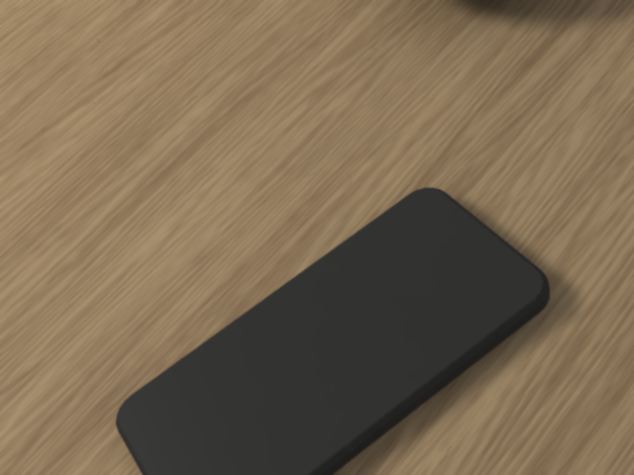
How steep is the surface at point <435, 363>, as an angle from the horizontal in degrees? 0
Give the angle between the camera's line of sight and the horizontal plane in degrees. 48
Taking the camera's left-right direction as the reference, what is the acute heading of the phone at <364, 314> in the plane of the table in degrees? 34
